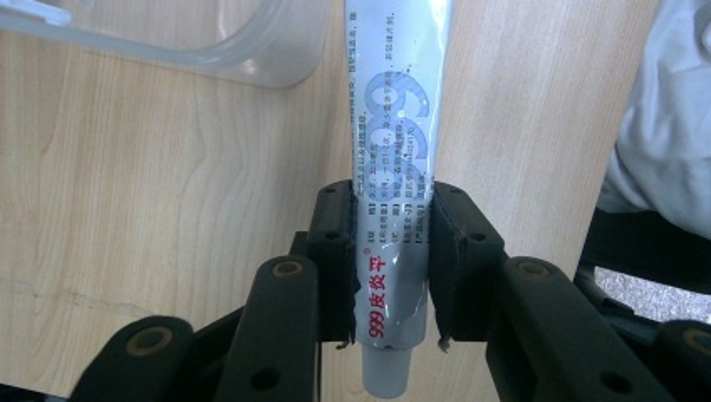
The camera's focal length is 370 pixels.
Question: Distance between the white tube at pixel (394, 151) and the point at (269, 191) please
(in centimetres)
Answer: 16.2 cm.

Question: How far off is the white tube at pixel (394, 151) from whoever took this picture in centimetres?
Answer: 8.7 cm.

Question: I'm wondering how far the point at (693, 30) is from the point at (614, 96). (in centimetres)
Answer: 7.1 cm.

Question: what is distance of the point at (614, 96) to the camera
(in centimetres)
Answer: 20.9 cm.

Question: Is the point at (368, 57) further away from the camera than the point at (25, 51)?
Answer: No.

